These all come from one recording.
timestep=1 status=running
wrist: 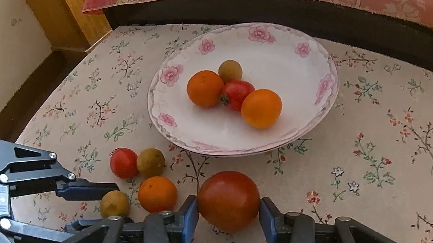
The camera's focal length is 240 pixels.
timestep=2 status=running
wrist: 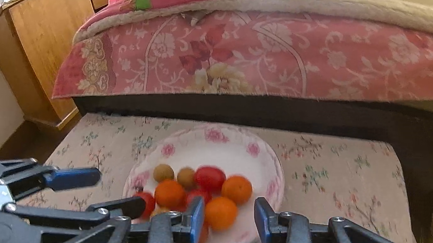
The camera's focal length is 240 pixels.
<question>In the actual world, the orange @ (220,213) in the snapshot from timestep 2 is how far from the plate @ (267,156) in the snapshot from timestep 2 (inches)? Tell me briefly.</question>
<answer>The distance is about 3.3 inches.</answer>
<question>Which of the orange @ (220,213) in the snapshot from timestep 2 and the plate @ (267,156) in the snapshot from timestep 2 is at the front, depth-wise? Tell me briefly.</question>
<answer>It's the orange.</answer>
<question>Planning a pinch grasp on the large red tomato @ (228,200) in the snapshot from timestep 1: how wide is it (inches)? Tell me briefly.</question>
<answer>It measures about 1.4 inches.</answer>
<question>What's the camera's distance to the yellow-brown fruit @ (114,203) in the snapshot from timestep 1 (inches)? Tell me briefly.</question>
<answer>6.8 inches.</answer>
